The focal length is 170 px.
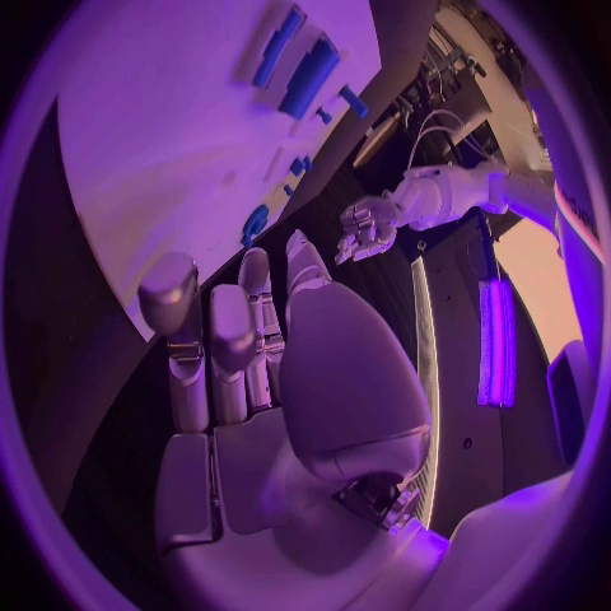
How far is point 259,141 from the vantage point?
0.14 m

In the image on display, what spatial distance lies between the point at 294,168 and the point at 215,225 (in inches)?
5.61

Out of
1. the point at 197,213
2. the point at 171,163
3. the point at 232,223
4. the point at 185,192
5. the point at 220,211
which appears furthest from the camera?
the point at 232,223

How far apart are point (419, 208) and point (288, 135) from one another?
259mm

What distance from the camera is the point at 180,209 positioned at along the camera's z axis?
119mm

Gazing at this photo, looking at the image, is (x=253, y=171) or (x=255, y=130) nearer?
(x=255, y=130)

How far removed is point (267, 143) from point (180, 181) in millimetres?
106

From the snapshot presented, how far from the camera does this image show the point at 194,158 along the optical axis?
9.5cm

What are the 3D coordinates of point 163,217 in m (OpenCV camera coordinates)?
(-0.111, -0.057, 0.106)

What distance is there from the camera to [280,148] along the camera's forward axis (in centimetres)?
18.6

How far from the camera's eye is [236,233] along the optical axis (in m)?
0.27

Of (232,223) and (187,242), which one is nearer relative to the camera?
(187,242)

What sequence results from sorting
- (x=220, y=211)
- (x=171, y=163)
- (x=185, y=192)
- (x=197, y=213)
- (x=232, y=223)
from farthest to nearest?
1. (x=232, y=223)
2. (x=220, y=211)
3. (x=197, y=213)
4. (x=185, y=192)
5. (x=171, y=163)

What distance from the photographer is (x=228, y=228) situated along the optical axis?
0.23 metres

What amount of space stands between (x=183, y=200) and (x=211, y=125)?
57 mm

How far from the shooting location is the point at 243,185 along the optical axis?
184mm

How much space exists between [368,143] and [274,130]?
6.042ft

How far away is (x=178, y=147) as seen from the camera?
7.7 centimetres

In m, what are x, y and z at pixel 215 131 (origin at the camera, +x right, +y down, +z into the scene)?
(-0.063, -0.103, 0.094)

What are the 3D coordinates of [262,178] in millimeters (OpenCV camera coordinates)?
(-53, -141, 212)

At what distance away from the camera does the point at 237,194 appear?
187 mm

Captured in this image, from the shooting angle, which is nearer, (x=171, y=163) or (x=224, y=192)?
(x=171, y=163)

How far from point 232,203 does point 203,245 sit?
0.189ft
